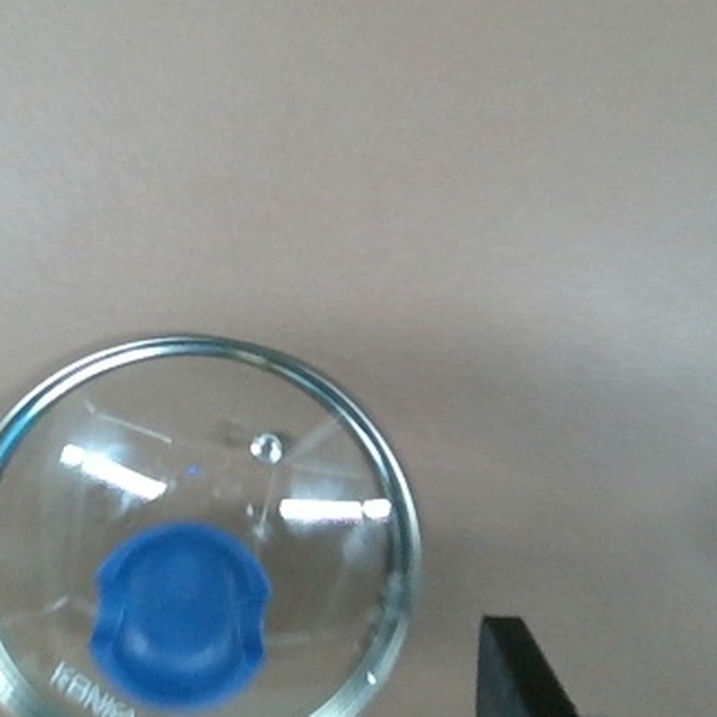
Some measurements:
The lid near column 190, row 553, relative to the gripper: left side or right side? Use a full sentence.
Relative to the gripper, the lid near column 190, row 553 is on the left.

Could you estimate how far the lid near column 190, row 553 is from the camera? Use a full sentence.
The distance from the camera to the lid near column 190, row 553 is 271 millimetres.

